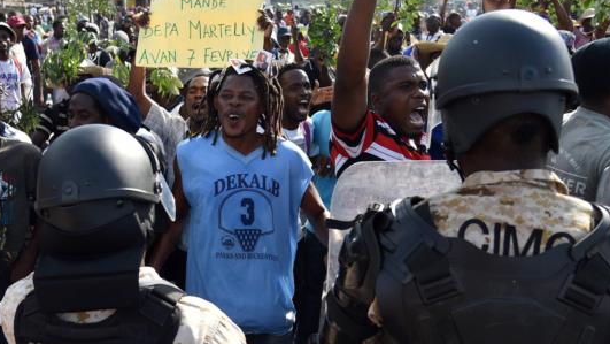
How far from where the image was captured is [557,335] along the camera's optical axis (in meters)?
1.62

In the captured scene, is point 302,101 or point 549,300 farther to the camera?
point 302,101

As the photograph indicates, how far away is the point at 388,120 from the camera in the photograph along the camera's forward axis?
3449mm

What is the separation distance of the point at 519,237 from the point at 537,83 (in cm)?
34

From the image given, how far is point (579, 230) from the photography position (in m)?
1.68

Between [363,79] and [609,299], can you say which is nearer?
[609,299]

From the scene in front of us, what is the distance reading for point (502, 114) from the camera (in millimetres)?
1724

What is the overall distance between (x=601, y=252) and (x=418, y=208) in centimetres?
39

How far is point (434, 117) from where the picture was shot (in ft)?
13.7

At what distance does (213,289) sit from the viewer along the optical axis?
10.0 feet

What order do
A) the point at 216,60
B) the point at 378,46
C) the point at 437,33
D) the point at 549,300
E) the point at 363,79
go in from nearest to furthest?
the point at 549,300, the point at 363,79, the point at 216,60, the point at 378,46, the point at 437,33

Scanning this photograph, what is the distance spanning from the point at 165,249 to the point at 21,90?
242 inches

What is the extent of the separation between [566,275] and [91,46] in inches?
320

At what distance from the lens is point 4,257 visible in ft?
11.4

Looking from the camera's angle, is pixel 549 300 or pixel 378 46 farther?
pixel 378 46

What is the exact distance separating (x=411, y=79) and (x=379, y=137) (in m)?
0.40

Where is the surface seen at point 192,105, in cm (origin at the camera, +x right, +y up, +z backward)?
(-76, 45, -502)

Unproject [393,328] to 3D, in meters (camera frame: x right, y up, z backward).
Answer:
(0.20, -0.35, -1.70)

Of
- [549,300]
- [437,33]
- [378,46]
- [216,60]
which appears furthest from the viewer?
[437,33]

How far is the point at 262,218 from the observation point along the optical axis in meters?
3.09

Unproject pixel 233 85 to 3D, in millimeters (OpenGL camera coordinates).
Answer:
(-316, 380, -3299)

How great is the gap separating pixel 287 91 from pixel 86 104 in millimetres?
1780

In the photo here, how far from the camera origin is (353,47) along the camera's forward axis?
113 inches
